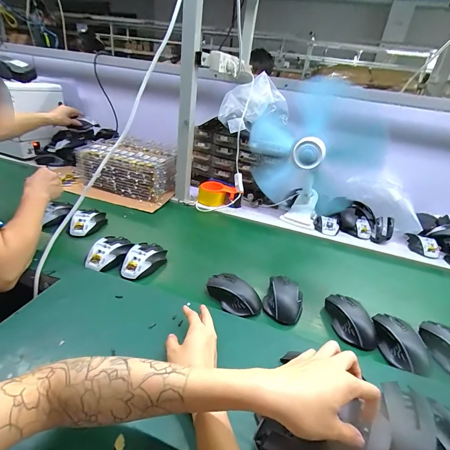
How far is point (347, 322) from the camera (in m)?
0.502
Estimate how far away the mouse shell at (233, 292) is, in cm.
54.5
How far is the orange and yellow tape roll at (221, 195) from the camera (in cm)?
92.7
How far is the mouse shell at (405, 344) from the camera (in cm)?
49.4
